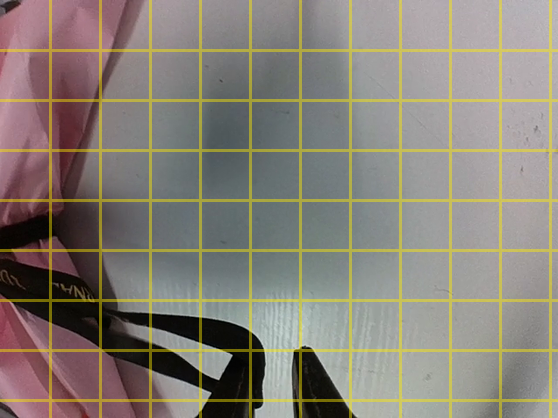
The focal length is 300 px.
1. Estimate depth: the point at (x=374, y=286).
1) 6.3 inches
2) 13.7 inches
1
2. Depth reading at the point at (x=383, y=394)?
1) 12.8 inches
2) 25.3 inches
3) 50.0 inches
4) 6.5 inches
4
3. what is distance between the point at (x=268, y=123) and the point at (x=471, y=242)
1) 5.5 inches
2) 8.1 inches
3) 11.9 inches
1
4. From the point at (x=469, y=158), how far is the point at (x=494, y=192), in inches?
1.1 inches.
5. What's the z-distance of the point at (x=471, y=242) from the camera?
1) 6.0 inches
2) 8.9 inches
1
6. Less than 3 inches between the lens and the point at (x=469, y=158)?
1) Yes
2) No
2
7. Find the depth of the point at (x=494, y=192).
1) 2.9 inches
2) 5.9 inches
2
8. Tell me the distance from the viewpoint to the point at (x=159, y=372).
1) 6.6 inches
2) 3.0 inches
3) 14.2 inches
1
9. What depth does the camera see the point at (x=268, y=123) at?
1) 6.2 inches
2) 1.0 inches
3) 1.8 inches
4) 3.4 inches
1
